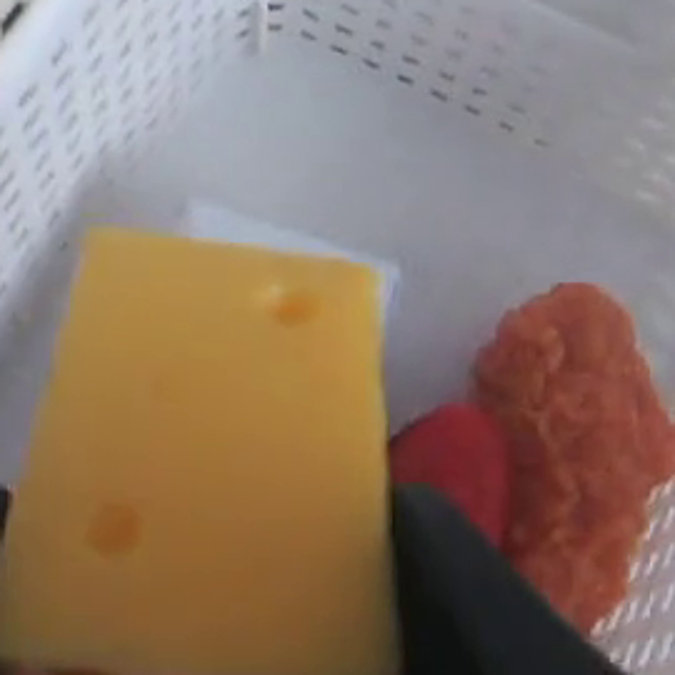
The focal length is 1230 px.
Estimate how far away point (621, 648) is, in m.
0.213
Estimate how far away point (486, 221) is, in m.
0.280
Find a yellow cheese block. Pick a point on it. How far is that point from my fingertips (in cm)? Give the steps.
Where the fingertips would meet: at (201, 579), depth ~ 12.0 cm
Yellow cheese block: at (206, 433), depth ~ 11.1 cm
Ahead = object depth - fingertip depth = 11.1 - 12.0 = -0.9 cm
Right of the fingertips ~ 0.0 cm
Down from the fingertips ~ -1.6 cm
Distance = sqrt(ahead**2 + right**2 + down**2) = sqrt((-0.9)**2 + 0.0**2 + (-1.6)**2) = 1.8 cm
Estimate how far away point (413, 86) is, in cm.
29.0
